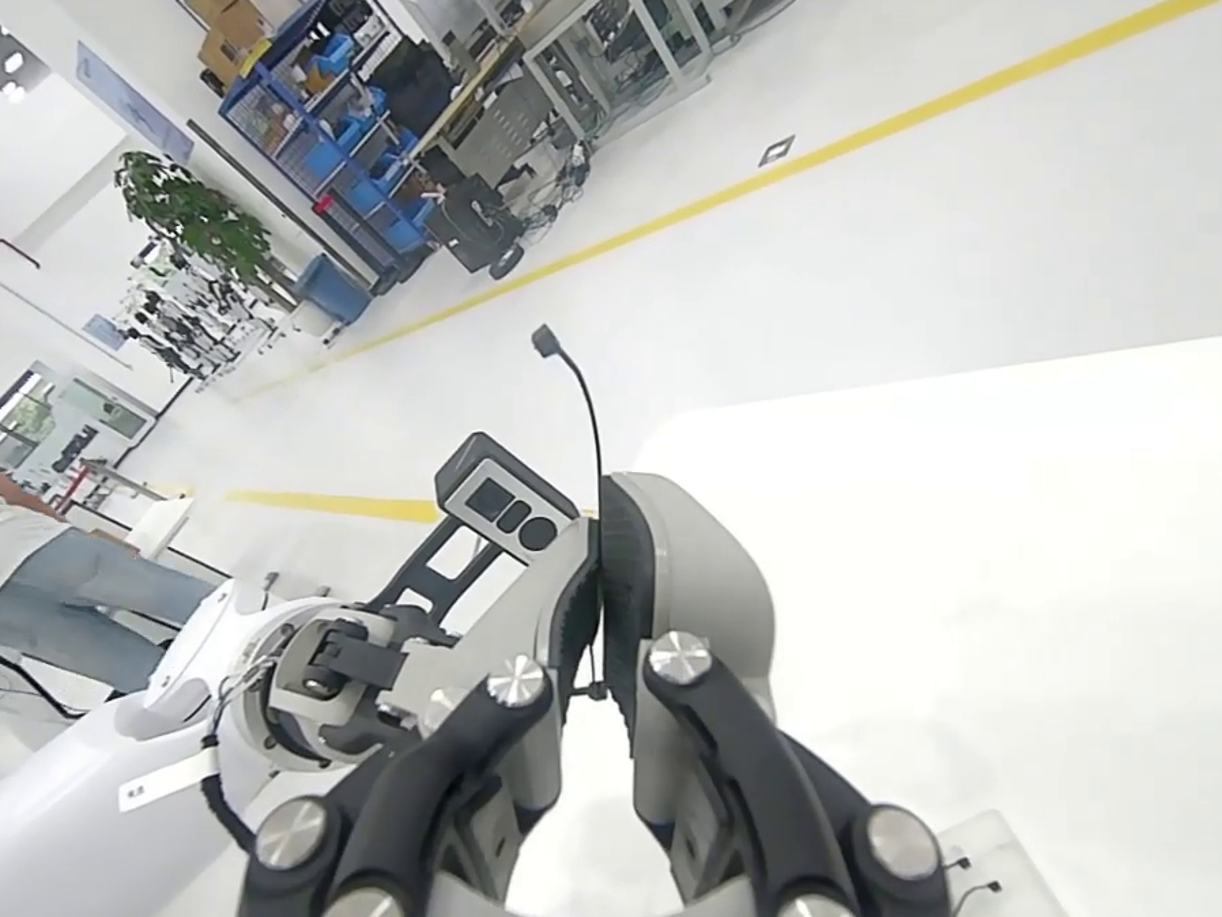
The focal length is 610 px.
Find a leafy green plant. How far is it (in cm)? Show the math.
Pixel: (196, 217)
Edge pixels: (180, 247), (214, 190)
Size in pixels = sqrt((214 - 180)**2 + (247 - 190)**2) = 66 px
Actual size ~ 53.4 cm
Depth = focal length * actual size / size in pixels = 610 * 53.4 / 66 = 493.5 cm
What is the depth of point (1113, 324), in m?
1.174
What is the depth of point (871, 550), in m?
0.413
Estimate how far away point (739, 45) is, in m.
3.202
